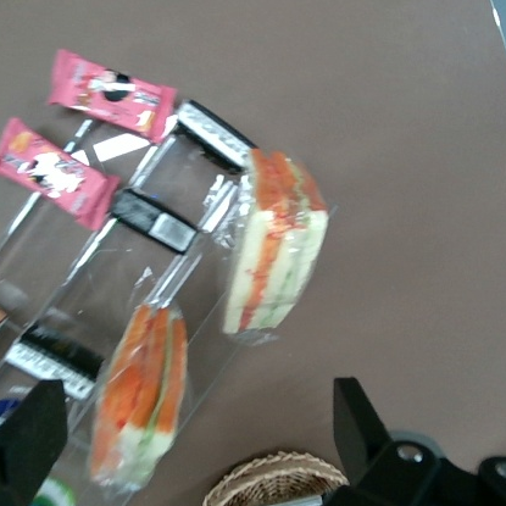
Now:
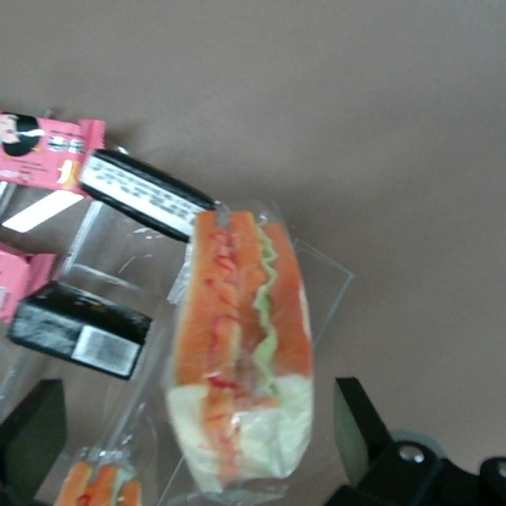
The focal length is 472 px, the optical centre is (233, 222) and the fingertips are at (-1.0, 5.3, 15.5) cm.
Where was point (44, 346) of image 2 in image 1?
[132, 223]
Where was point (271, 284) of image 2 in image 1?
[301, 183]
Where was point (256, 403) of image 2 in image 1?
[296, 227]
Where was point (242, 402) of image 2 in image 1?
[289, 226]
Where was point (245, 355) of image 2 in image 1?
[292, 202]
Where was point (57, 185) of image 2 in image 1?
[135, 127]
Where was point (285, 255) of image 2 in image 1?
[307, 175]
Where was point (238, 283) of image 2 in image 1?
[281, 181]
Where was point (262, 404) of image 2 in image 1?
[299, 227]
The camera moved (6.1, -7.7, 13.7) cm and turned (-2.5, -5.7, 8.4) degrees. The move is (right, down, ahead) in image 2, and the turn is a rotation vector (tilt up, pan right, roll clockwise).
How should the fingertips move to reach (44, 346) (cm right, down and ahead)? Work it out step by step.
Match in image 1: (132, 223)
Lens distortion: small
With the camera's turn undone = (132, 223) rotated by (2.5, 5.7, -8.4) degrees = (180, 214)
Disparity in x = 180 - 44 = 136 px
Pixels from centre = 180 - 233 = -53 px
Depth = (focal length * move right - pixels from centre * move ahead) / disparity = (472 * 6.1 - (-53) * 13.7) / 136 = (2879.2 - (-726.1)) / 136 = 3605.3 / 136 = 26.5 cm
Right of the camera = (x - centre x) * depth / focal length = (44 - 233) * 26.5 / 472 = -10.6 cm
Down from the camera = (y - centre y) * depth / focal length = (346 - 222) * 26.5 / 472 = 7.0 cm
Offset = (right, down, depth) - fingertips = (-10.6, 7.0, 26.5) - (-1.0, 5.3, 15.5) = (-9.6, 1.7, 11.0) cm
If I closed now, would that point be between the fingertips? no
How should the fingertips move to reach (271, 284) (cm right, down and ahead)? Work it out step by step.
Match in image 1: (301, 183)
Lens distortion: small
With the camera's turn undone = (301, 183) rotated by (2.5, 5.7, -8.4) degrees = (342, 148)
Disparity in y = 148 - 284 = -136 px
Pixels from centre = 148 - 222 = -74 px
Depth = (focal length * move down - pixels from centre * move ahead) / disparity = (472 * (-7.7) - (-74) * 13.7) / (-136) = (-3634.4 - (-1013.8)) / (-136) = -2620.6 / (-136) = 19.3 cm
Right of the camera = (x - centre x) * depth / focal length = (271 - 233) * 19.3 / 472 = 1.6 cm
Down from the camera = (y - centre y) * depth / focal length = (284 - 222) * 19.3 / 472 = 2.5 cm
Offset = (right, down, depth) - fingertips = (1.6, 2.5, 19.3) - (-1.0, 5.3, 15.5) = (2.6, -2.8, 3.8) cm
If I closed now, would that point be between the fingertips? no
